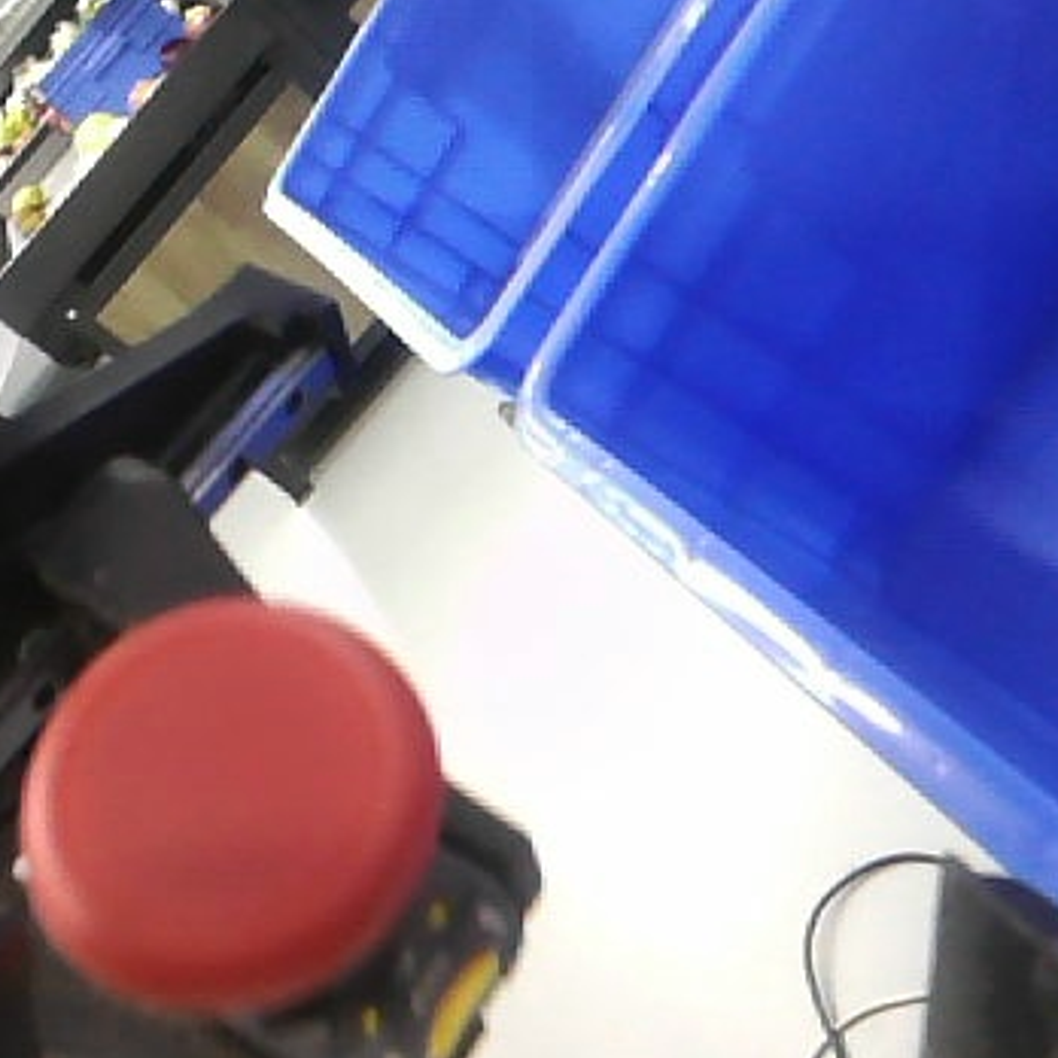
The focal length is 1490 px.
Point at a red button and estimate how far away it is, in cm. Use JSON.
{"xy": [232, 798], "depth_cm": 13.1}
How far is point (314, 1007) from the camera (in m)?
0.154
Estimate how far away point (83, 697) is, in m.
0.138
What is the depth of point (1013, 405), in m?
0.538
